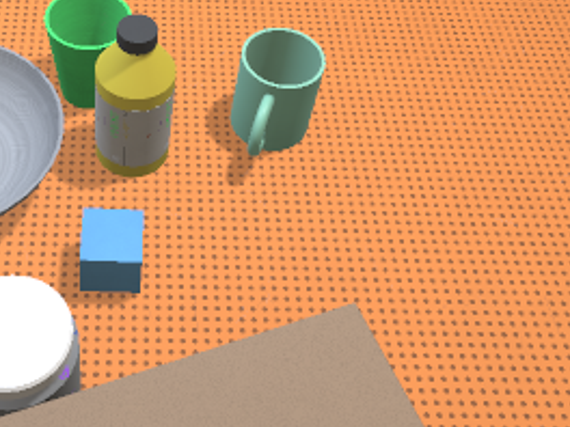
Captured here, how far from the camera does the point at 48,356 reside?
0.51 m

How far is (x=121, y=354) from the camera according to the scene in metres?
0.64

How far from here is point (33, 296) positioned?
0.53m

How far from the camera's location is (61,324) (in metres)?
0.52

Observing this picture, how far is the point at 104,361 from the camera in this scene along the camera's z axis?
0.63 metres

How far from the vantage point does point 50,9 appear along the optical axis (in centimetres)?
70.1
